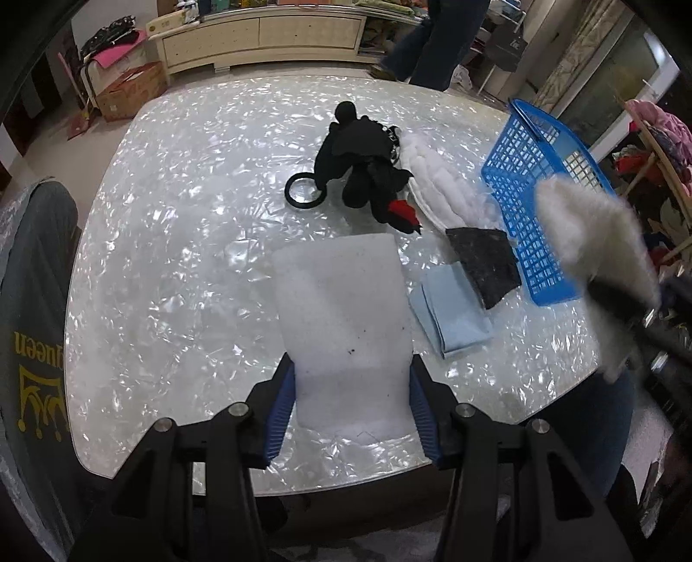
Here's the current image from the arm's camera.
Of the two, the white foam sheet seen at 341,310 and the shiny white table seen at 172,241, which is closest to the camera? I'd say the white foam sheet.
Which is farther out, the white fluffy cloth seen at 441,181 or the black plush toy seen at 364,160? The more distant is the white fluffy cloth.
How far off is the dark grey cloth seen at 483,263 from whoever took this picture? The camera is 26.2 centimetres from the dark grey cloth seen at 483,263.
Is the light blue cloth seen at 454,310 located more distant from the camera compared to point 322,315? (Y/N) Y
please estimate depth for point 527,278 Around 28.2 centimetres.
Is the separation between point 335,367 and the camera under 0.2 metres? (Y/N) Y
